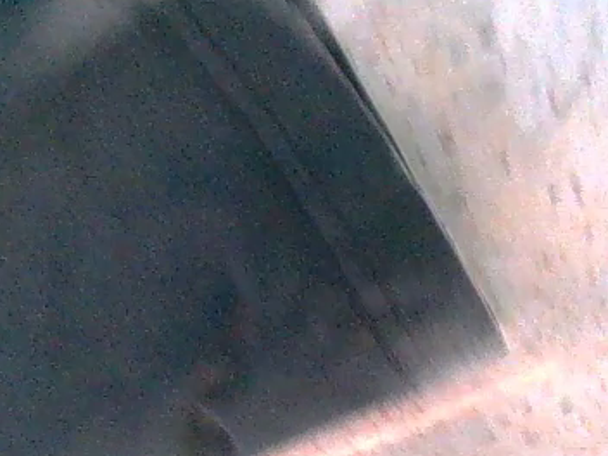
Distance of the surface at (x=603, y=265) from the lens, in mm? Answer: 151 mm
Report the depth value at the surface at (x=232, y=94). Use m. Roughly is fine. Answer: 0.15 m
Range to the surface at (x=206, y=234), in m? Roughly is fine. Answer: 0.16 m
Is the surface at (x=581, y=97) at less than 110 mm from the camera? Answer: no
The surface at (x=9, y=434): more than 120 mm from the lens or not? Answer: yes
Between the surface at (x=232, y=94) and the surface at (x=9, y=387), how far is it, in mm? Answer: 101 mm
